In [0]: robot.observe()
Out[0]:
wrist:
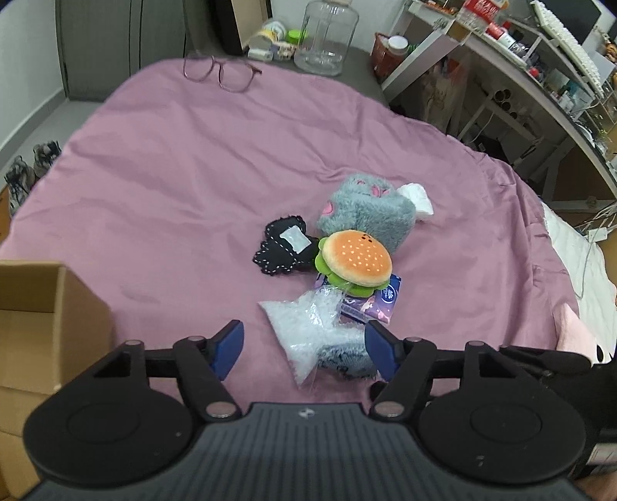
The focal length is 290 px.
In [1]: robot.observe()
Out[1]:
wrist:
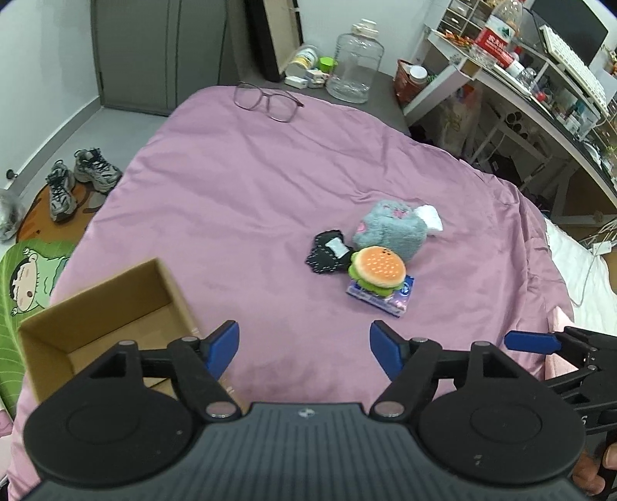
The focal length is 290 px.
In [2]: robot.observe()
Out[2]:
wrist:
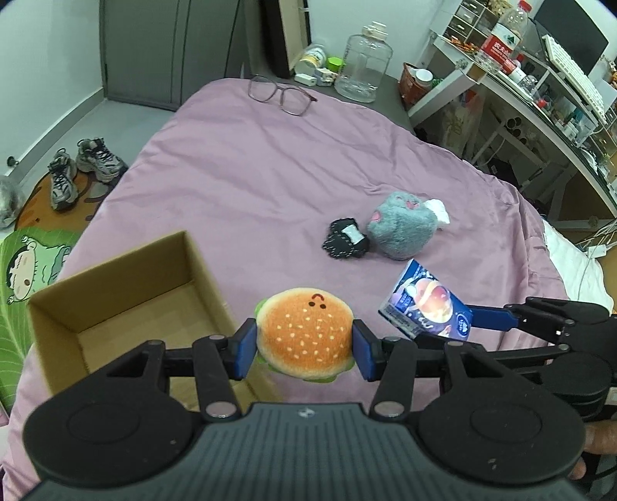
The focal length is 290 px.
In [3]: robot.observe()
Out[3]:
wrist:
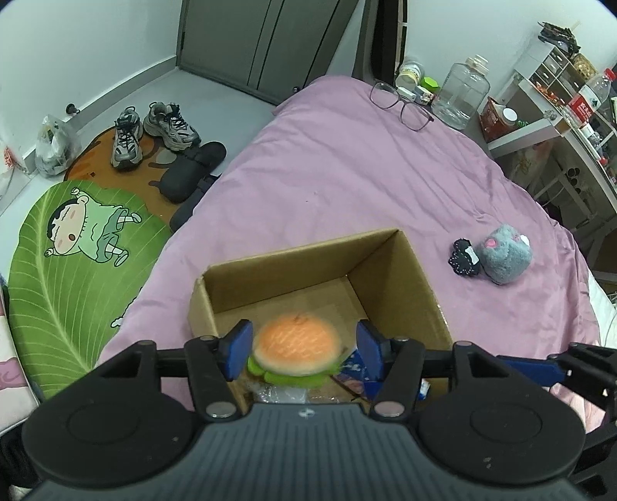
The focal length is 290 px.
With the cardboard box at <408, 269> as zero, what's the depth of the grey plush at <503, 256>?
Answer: The grey plush at <503, 256> is farther by 11.7 centimetres.
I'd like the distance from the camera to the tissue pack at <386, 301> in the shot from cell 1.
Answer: Around 31.8 centimetres.
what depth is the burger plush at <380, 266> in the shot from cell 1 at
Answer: 30.4 centimetres or so.
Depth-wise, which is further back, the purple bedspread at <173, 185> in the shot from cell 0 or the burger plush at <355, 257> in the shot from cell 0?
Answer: Looks like the purple bedspread.
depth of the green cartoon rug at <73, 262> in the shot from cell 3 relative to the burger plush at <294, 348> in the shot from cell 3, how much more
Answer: I'd say 41.1 centimetres.
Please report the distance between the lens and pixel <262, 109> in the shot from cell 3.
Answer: 115.2 centimetres or so.
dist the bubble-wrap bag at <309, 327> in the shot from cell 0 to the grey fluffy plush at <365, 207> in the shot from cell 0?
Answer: Estimated: 11.4 centimetres.
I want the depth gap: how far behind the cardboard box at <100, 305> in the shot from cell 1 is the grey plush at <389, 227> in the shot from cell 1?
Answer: 13.0 centimetres more distance.
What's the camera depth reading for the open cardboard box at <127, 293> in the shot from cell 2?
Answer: Looks like 22.3 centimetres.
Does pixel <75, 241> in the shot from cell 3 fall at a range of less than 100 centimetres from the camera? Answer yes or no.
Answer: yes
